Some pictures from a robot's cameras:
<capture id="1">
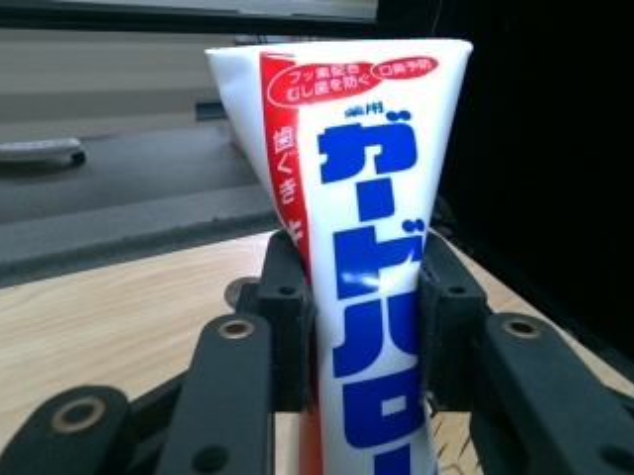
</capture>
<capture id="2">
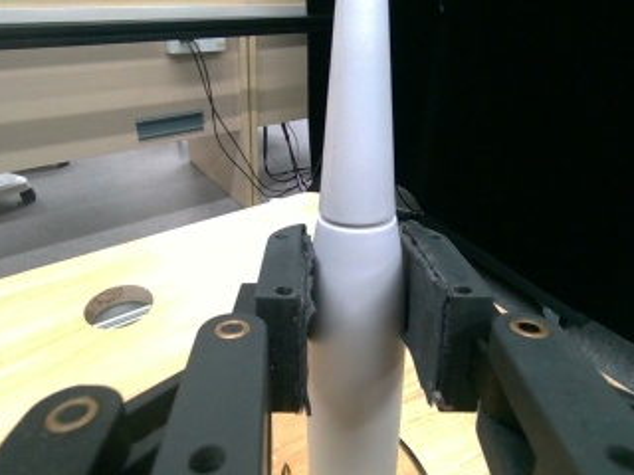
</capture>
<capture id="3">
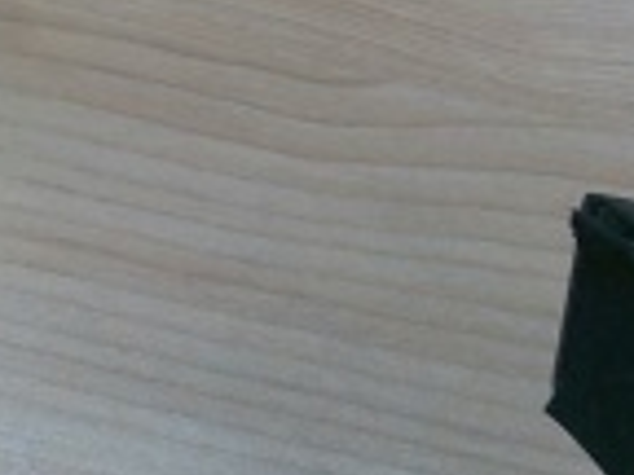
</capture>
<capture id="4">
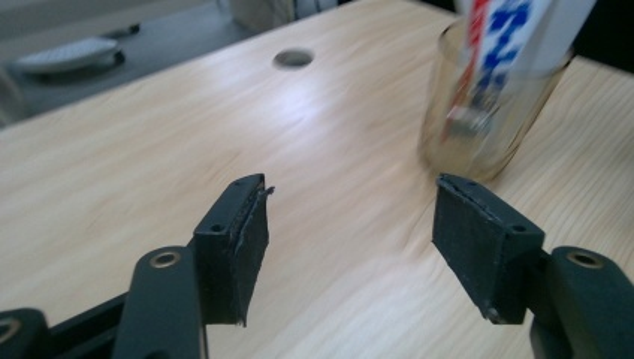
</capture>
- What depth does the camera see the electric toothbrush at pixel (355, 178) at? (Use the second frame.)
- The distance between the lens and the electric toothbrush at pixel (355, 178) is 9.2 centimetres.
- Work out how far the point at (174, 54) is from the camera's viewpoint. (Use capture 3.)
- The point at (174, 54) has a depth from the camera of 18.8 centimetres.
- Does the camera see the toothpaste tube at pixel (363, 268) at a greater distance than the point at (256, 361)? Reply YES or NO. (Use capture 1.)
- YES.
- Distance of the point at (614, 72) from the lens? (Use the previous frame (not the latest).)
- The picture puts the point at (614, 72) at a depth of 20.1 centimetres.
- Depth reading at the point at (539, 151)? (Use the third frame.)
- From the lens, the point at (539, 151) is about 18.8 centimetres away.
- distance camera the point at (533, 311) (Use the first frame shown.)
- The z-distance from the camera to the point at (533, 311) is 42.8 centimetres.
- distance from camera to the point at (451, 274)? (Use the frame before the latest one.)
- The distance between the lens and the point at (451, 274) is 17.1 centimetres.
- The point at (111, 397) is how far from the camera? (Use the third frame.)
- From where the picture was taken, the point at (111, 397) is about 14.9 centimetres away.
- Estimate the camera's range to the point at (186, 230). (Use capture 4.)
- From where the picture was taken, the point at (186, 230) is about 23.7 centimetres away.
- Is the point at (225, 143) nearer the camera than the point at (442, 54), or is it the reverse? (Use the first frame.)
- Weighing the point at (225, 143) against the point at (442, 54) for camera distance, the nearer is the point at (442, 54).
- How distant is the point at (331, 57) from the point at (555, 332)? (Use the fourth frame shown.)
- The distance of the point at (555, 332) from the point at (331, 57) is about 38.3 centimetres.
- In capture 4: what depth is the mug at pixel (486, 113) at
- The camera is separated from the mug at pixel (486, 113) by 19.9 centimetres.
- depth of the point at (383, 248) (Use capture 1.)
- The point at (383, 248) lies at roughly 8.5 centimetres from the camera.
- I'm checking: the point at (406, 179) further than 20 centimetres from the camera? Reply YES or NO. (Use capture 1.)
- NO.
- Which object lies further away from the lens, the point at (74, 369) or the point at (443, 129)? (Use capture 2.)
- Comparing the point at (443, 129) and the point at (74, 369), the more distant object is the point at (443, 129).
